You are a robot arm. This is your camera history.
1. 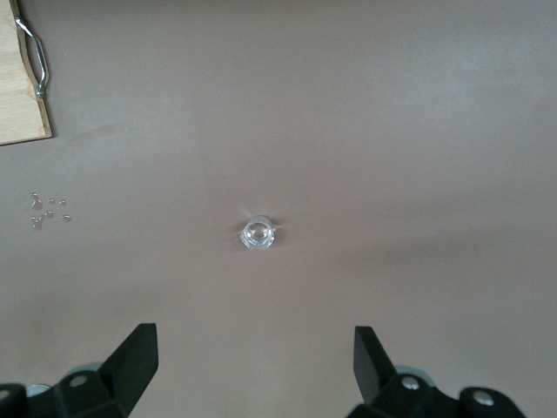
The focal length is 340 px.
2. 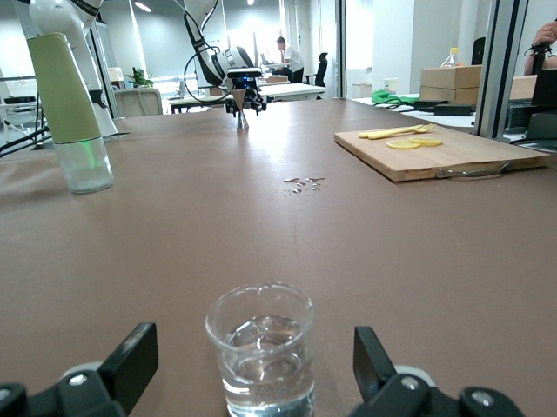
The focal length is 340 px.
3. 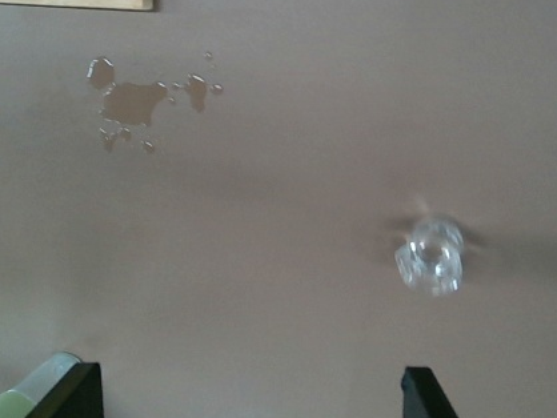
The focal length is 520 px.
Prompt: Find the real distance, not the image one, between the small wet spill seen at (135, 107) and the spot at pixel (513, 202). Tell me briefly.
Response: Roughly 14.6 in.

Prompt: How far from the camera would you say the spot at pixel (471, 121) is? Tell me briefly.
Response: 16.2 in, roughly.

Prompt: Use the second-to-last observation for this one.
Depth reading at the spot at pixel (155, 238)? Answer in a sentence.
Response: The depth is 14.4 in.

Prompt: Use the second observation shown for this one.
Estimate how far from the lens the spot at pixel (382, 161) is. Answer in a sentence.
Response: I'd estimate 20.2 in.

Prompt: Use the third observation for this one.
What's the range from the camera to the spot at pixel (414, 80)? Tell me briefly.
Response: Somewhere near 16.4 in.

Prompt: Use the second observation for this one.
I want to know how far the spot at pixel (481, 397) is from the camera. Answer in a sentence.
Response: It's about 3.7 in away.

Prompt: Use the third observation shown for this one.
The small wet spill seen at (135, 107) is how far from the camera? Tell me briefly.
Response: Around 20.8 in.

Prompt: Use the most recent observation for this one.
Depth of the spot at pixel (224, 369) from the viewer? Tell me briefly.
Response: 23.7 in from the camera.

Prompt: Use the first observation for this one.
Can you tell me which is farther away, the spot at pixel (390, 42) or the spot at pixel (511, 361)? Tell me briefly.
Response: The spot at pixel (511, 361), I'd say.

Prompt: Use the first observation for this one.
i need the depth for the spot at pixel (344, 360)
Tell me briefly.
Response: Looks like 25.0 in.

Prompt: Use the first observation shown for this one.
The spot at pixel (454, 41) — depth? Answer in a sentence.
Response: I'd estimate 21.1 in.

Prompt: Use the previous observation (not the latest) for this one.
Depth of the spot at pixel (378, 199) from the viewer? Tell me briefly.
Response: Somewhere near 16.7 in.

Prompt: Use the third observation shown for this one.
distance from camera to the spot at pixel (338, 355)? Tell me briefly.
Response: Maybe 21.1 in.

